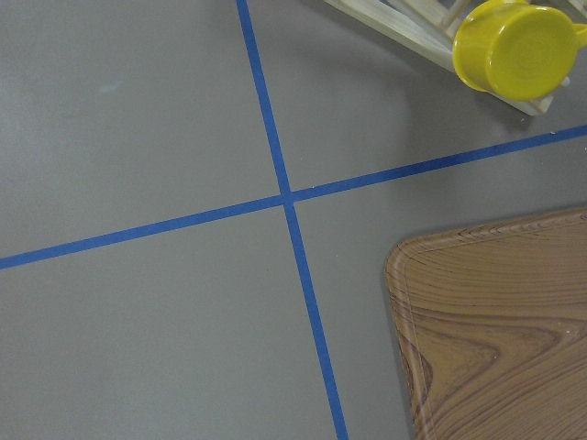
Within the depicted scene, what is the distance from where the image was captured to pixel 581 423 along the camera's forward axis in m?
0.385

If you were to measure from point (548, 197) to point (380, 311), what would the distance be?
0.196 m

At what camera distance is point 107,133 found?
408 millimetres

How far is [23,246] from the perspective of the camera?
0.403 m

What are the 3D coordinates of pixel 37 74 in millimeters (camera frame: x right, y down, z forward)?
(-247, -142, 408)

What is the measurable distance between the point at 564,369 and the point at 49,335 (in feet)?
1.569

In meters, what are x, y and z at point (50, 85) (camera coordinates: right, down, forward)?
(-0.233, -0.131, 0.408)

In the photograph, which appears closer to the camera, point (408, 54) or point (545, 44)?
point (545, 44)

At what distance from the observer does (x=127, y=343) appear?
0.401 metres

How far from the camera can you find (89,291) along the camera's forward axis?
40.2 cm

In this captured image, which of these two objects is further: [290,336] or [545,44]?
[290,336]

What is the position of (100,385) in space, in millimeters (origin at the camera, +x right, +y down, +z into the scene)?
(-181, 154, 399)

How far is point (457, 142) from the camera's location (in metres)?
0.411

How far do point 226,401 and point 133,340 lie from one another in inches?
4.10

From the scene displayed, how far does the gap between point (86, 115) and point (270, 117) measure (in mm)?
176

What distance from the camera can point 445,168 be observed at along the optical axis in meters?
0.410

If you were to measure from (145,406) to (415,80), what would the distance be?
40.4 centimetres

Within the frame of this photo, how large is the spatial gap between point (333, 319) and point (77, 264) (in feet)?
0.814

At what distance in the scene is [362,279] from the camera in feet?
1.329

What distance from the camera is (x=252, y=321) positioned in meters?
0.403
